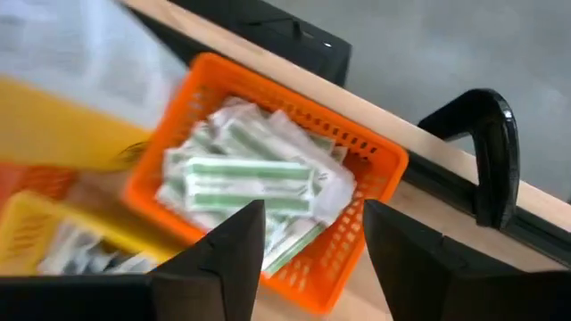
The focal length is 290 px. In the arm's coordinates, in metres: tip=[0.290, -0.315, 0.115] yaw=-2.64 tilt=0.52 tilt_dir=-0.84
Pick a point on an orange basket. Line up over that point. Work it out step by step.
Orange basket: at (310, 281)
Spot straight below the gripper: (321, 208)
Error right in the image ~ -0.008 m
Error up in the image ~ -0.048 m
Image right, in the arm's axes = (cos(yaw), sin(yaw)) = (cos(-2.64), sin(-2.64)) = (-0.877, -0.481)
Image up, in the arm's axes = (-sin(yaw), cos(yaw)) = (0.481, -0.877)
Move = error right * image right + error up * image up = -0.008 * (-0.877, -0.481) + (-0.048) * (0.481, -0.877) = (-0.016, 0.046) m
Target = tip + move = (0.290, -0.315) + (-0.016, 0.046) = (0.274, -0.269) m
Distance to move = sqrt((-0.016)**2 + 0.046**2) = 0.049 m
Lined up already (within 0.02 m)? 0.049 >= 0.02, so no
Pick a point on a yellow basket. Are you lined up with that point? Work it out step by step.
Yellow basket: at (34, 214)
Spot straight below the gripper: (321, 208)
Error right in the image ~ -0.207 m
Error up in the image ~ -0.007 m
Image right, in the arm's axes = (cos(yaw), sin(yaw)) = (cos(-2.64), sin(-2.64)) = (-0.877, -0.481)
Image up, in the arm's axes = (-sin(yaw), cos(yaw)) = (0.481, -0.877)
Move = error right * image right + error up * image up = -0.207 * (-0.877, -0.481) + (-0.007) * (0.481, -0.877) = (0.178, 0.106) m
Target = tip + move = (0.290, -0.315) + (0.178, 0.106) = (0.468, -0.209) m
Distance to move = sqrt(0.178**2 + 0.106**2) = 0.207 m
Lined up (within 0.02 m)? 0.207 >= 0.02, so no
